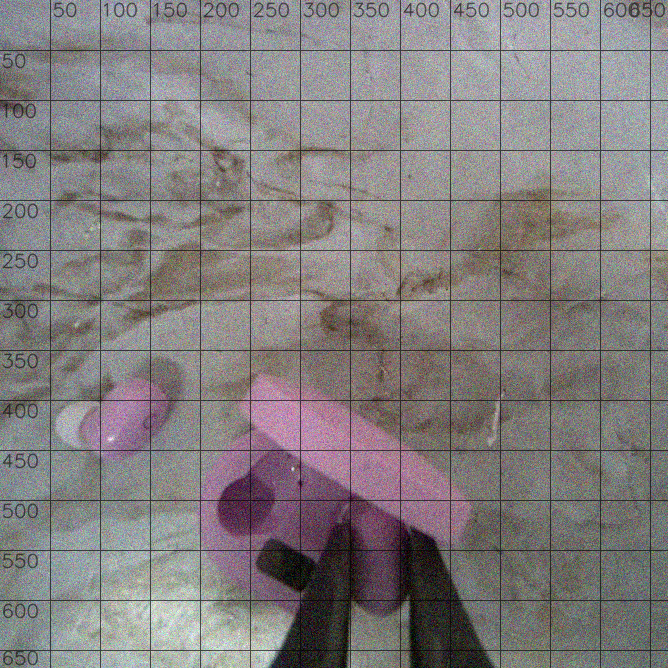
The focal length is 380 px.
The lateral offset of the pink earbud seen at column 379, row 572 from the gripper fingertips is 0.1 centimeters right.
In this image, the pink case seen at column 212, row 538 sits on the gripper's left.
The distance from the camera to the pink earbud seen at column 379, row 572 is 8.6 centimeters.
